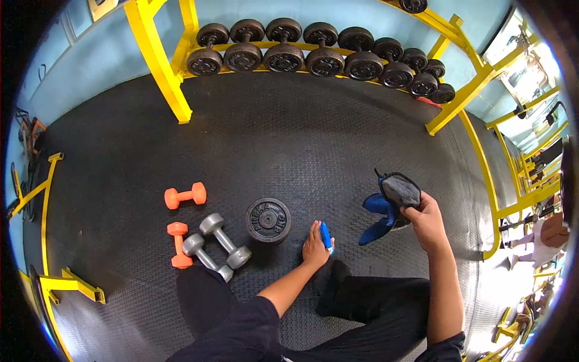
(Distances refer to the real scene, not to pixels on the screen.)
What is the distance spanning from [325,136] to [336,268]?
1.962ft

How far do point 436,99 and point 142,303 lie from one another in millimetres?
1842

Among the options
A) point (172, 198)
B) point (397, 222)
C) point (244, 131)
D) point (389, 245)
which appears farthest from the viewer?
point (244, 131)

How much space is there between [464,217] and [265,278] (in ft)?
4.264

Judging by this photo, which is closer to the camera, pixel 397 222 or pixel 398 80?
pixel 397 222

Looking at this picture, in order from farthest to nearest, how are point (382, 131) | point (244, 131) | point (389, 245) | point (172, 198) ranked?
point (382, 131)
point (244, 131)
point (389, 245)
point (172, 198)

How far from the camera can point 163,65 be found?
491 mm

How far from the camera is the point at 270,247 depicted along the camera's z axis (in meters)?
0.666

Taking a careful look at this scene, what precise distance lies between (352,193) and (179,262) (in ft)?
2.542

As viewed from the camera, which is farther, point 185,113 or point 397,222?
point 185,113

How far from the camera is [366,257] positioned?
69.8cm

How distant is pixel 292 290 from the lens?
41.4cm

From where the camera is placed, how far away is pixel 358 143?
2.894 feet

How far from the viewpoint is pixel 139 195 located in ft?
2.198

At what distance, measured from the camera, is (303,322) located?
23.01 inches

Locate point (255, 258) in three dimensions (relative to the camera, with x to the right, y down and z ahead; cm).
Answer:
(-13.5, 28.4, 65.2)

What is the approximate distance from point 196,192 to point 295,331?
0.674 m

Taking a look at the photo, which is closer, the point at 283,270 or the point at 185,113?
the point at 283,270

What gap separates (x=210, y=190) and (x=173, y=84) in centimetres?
51.2

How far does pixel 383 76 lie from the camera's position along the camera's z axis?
0.682 m

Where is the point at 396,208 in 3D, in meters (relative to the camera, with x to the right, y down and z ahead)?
(0.217, 0.052, 0.335)

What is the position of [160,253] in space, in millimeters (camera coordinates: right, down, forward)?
(-557, 302, 610)

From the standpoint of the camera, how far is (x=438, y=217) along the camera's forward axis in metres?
0.255
